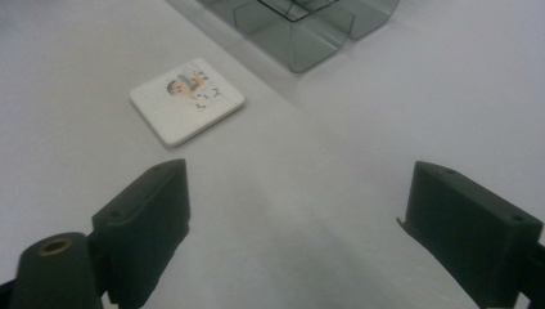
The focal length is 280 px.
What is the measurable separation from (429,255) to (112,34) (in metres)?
0.271

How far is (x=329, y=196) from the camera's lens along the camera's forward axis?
151 millimetres

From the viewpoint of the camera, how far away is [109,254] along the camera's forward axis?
6.0 centimetres

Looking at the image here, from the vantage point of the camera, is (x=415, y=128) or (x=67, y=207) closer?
(x=67, y=207)

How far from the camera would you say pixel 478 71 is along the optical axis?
204mm

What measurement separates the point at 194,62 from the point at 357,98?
11.9cm

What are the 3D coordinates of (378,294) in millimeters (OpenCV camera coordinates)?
(48, 63, 125)

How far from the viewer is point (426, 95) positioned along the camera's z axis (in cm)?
19.1

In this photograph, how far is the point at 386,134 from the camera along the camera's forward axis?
6.82 inches

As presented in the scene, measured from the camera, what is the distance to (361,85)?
0.196m

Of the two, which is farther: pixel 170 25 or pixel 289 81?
pixel 170 25

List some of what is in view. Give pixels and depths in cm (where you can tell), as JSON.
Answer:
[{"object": "tile", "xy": [187, 99], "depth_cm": 18.1}, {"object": "box", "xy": [309, 25]}]

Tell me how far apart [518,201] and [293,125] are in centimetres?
12.9

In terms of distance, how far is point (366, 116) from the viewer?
18.1 cm

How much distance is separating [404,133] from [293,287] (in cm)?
11.4

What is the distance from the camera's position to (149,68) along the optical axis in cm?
20.5

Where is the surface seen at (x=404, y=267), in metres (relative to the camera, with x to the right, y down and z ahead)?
(0.062, 0.053, 0.131)

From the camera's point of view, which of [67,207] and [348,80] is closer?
[67,207]
